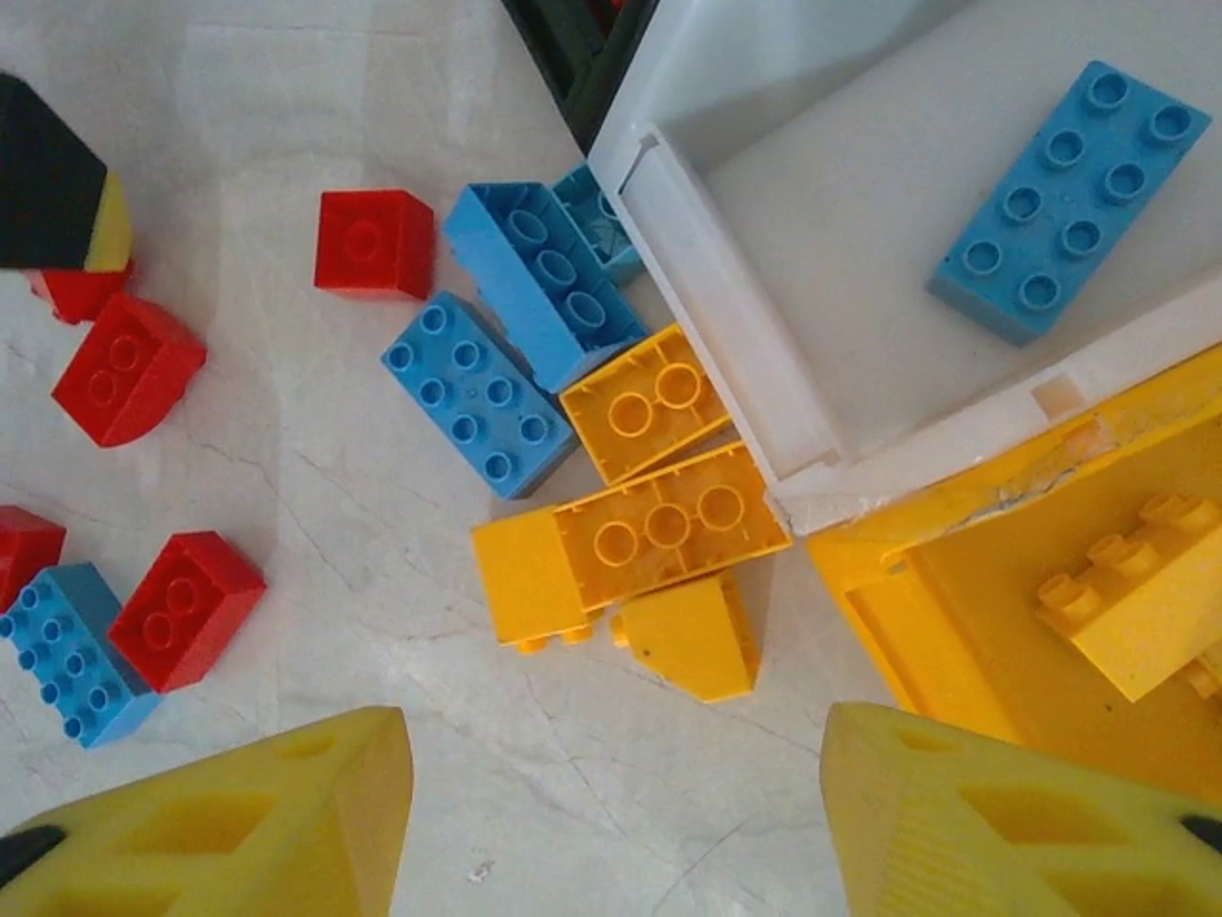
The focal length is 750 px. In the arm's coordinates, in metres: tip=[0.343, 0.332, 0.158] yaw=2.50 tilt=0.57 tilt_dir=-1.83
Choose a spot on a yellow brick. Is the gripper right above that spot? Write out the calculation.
Yellow brick: at (1144, 602)
Going straight down, the gripper lands at: (712, 619)
Gap right in the image ≈ 0.099 m
Gap up in the image ≈ 0.006 m
Image right, in the arm's axes = (cos(yaw), sin(yaw)) = (cos(2.50), sin(2.50)) = (-0.801, 0.598)
Image up, in the arm's axes = (-sin(yaw), cos(yaw)) = (-0.598, -0.801)
Move = gap right × image right + gap up × image up = 0.099 × (-0.801, 0.598) + 0.006 × (-0.598, -0.801) = (-0.083, 0.054) m
Target = tip + move = (0.343, 0.332) + (-0.083, 0.054) = (0.260, 0.386) m
Distance to move = √((-0.083)² + 0.054²) = 0.099 m
Lined up (within 0.02 m)? 0.099 ≥ 0.02, so no
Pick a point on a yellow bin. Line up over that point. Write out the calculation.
Yellow bin: at (917, 612)
Going straight down, the gripper lands at: (712, 619)
Gap right in the image ≈ 0.049 m
Gap up in the image ≈ 0.004 m
Image right, in the arm's axes = (cos(yaw), sin(yaw)) = (cos(2.50), sin(2.50)) = (-0.801, 0.598)
Image up, in the arm's axes = (-sin(yaw), cos(yaw)) = (-0.598, -0.801)
Move = gap right × image right + gap up × image up = 0.049 × (-0.801, 0.598) + 0.004 × (-0.598, -0.801) = (-0.042, 0.026) m
Target = tip + move = (0.343, 0.332) + (-0.042, 0.026) = (0.301, 0.358) m
Distance to move = √((-0.042)² + 0.026²) = 0.049 m
Already lined up (within 0.02 m)? 0.049 ≥ 0.02, so no
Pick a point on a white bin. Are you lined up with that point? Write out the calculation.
White bin: at (764, 213)
Going straight down, the gripper lands at: (712, 619)
Gap right in the image ≈ 0.016 m
Gap up in the image ≈ 0.118 m
Image right, in the arm's axes = (cos(yaw), sin(yaw)) = (cos(2.50), sin(2.50)) = (-0.801, 0.598)
Image up, in the arm's axes = (-sin(yaw), cos(yaw)) = (-0.598, -0.801)
Move = gap right × image right + gap up × image up = 0.016 × (-0.801, 0.598) + 0.118 × (-0.598, -0.801) = (-0.083, -0.085) m
Target = tip + move = (0.343, 0.332) + (-0.083, -0.085) = (0.260, 0.247) m
Distance to move = √((-0.083)² + (-0.085)²) = 0.119 m
Lined up (within 0.02 m)? 0.119 ≥ 0.02, so no
